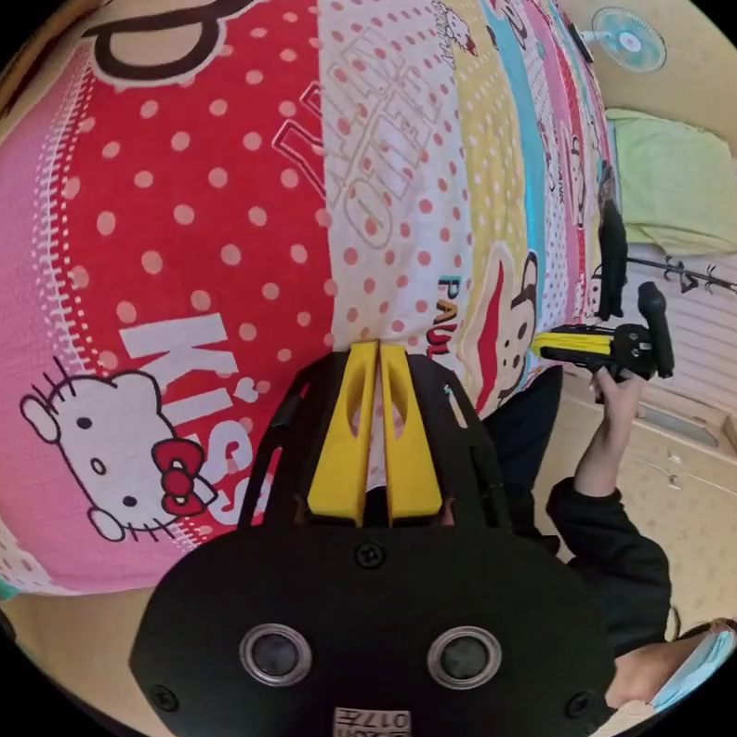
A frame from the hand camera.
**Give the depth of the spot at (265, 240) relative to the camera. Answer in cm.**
around 8.3 centimetres

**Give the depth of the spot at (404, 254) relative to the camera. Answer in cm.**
around 12.2 centimetres

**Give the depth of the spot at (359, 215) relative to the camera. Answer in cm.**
around 10.1 centimetres

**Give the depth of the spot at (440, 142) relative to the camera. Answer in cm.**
around 11.3 centimetres

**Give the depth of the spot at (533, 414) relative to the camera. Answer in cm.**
around 48.2 centimetres

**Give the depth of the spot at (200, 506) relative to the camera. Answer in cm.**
around 9.5 centimetres

